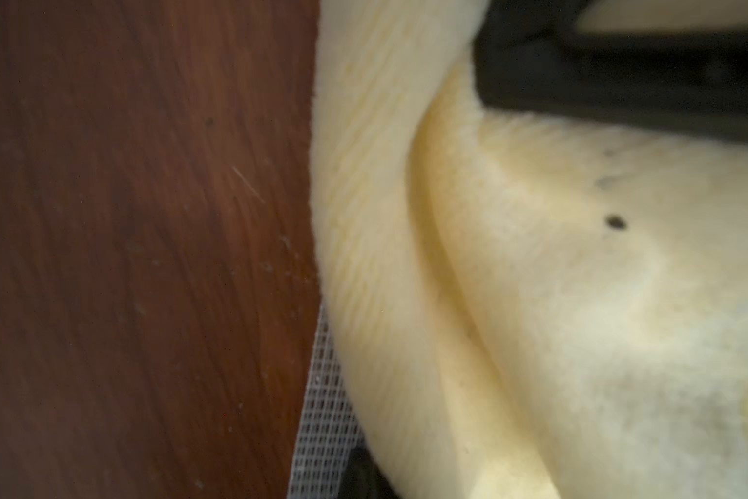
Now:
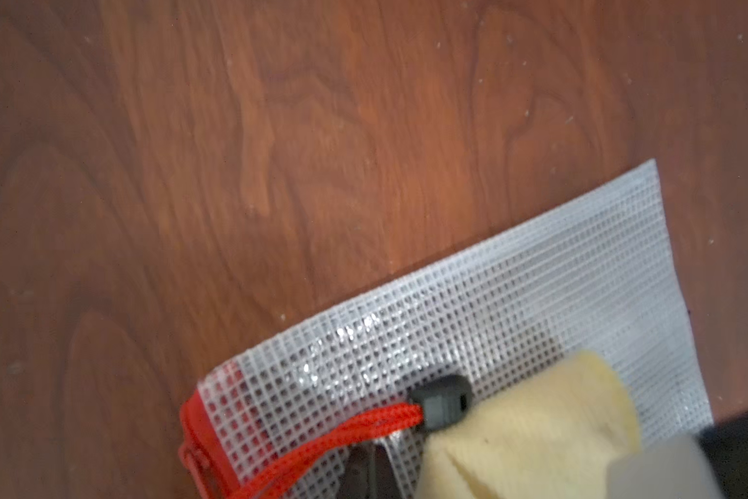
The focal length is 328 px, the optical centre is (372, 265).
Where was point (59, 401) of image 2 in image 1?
[10, 22]
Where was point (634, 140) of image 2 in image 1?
out of view
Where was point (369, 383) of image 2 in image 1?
moved
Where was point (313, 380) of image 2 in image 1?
moved
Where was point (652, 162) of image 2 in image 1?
out of view
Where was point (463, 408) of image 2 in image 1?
moved
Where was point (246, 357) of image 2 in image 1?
moved
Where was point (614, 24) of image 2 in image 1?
out of view
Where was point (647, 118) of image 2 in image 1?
out of view
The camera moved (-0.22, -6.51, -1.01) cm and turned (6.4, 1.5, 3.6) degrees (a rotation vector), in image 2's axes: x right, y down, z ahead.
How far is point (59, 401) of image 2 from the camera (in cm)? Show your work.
In image 1: (10, 22)
Lens distortion: small, but non-square pixels can throw off triangulation
Depth by eye ≈ 7.9 cm
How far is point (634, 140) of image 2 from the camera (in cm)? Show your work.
In image 1: out of view, so can't triangulate
Depth by eye ≈ 12.7 cm
